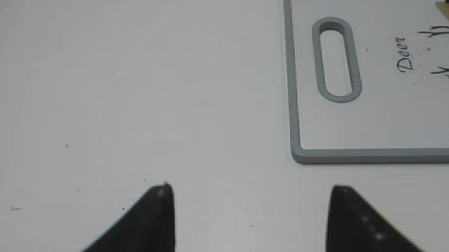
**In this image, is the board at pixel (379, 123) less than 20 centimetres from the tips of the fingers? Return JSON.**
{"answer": false}

